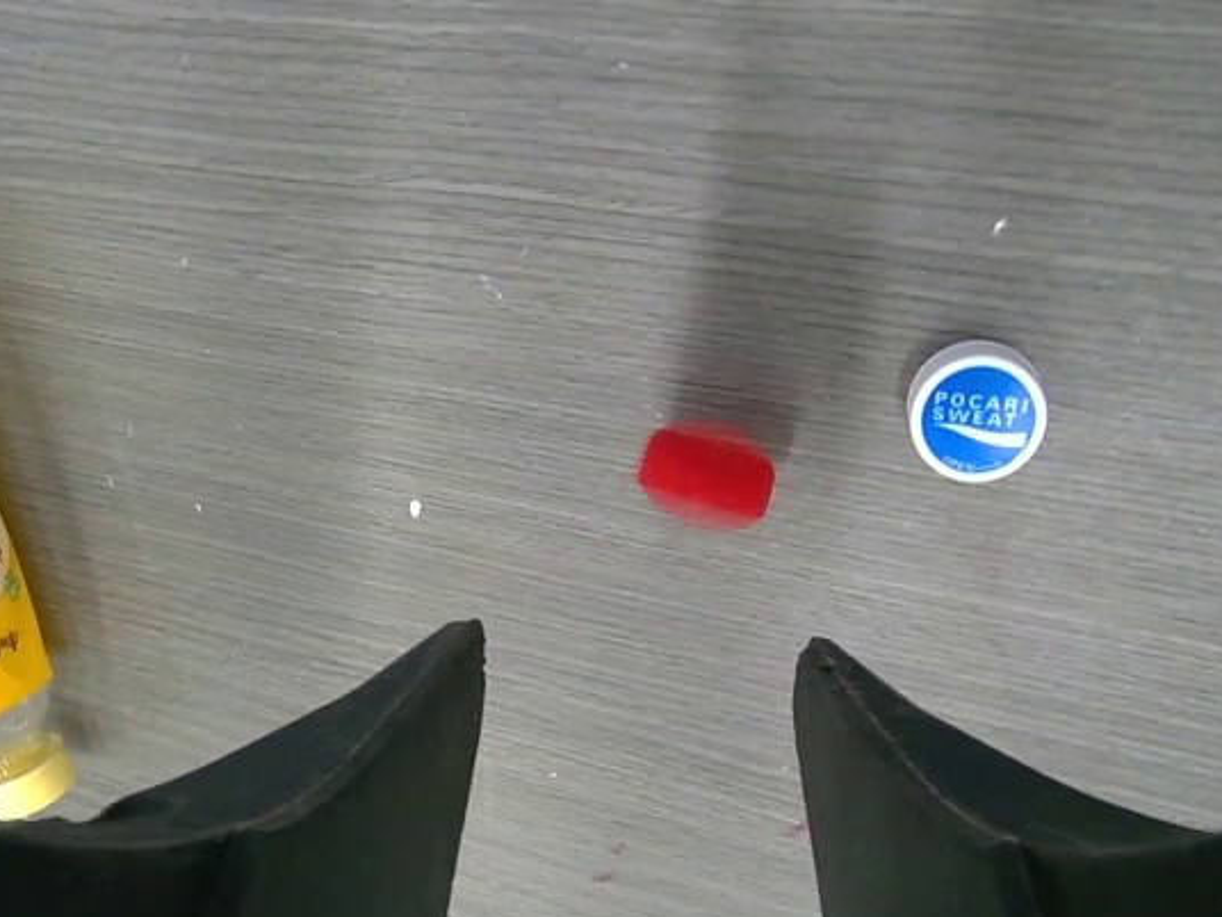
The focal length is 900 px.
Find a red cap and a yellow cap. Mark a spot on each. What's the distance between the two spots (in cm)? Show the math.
Red cap: at (705, 468), depth ≈ 21.5 cm
Yellow cap: at (26, 776), depth ≈ 32.1 cm
Offset across the image ≈ 26.1 cm
Depth offset = 32.1 - 21.5 = 10.6 cm
Straight-line distance = √(offset across the image² + depth offset²) = √(26.1² + 10.6²) = 28.2 cm
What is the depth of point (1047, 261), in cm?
19.5
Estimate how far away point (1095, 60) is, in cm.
17.9
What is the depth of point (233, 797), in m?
0.079
